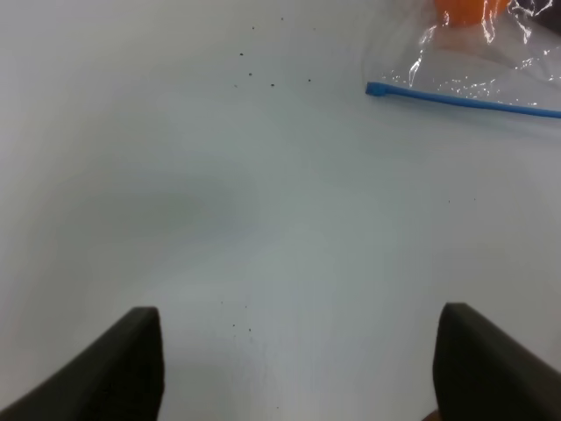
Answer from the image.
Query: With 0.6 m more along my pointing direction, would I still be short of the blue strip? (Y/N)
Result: N
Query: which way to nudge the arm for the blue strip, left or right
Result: Right
